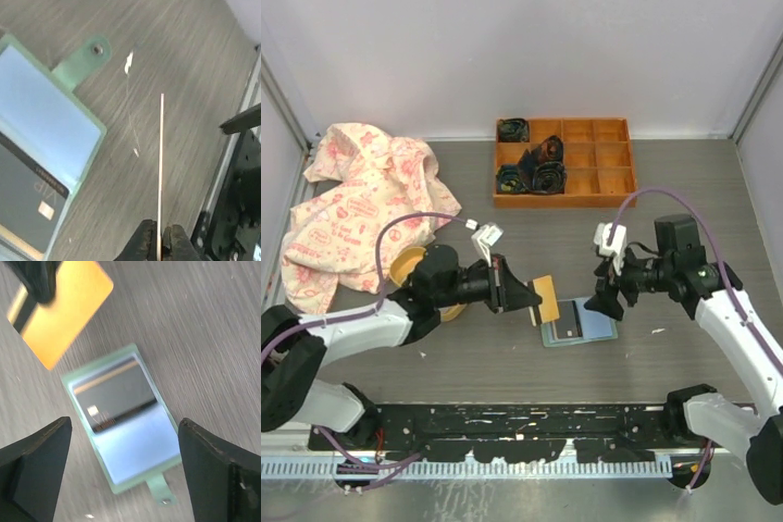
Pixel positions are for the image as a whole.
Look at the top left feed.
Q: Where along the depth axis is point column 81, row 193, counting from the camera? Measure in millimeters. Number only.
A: 327
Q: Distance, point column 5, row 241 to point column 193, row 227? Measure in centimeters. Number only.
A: 21
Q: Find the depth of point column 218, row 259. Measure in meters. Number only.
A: 0.41
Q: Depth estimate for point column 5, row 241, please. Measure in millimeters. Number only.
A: 250
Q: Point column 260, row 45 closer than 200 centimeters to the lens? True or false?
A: True
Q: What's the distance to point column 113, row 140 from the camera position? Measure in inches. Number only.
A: 15
